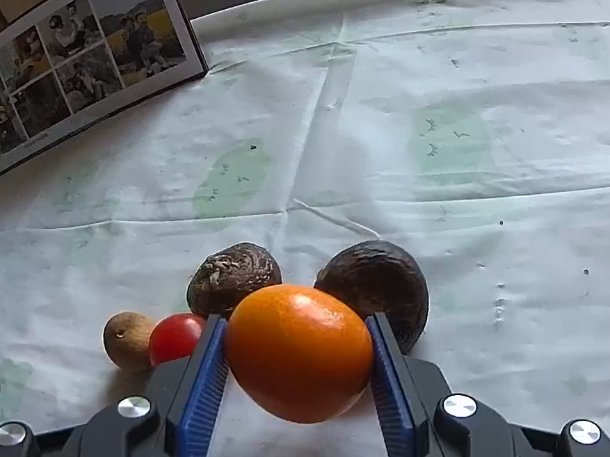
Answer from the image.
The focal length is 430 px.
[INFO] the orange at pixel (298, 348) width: 3.8 centimetres
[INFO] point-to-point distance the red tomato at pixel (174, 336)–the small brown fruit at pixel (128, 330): 2.8 centimetres
